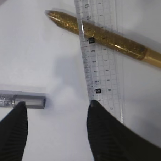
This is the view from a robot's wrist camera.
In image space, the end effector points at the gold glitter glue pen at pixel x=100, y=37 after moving up.
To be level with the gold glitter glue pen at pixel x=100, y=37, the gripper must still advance 2 inches.
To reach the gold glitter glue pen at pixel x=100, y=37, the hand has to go right.
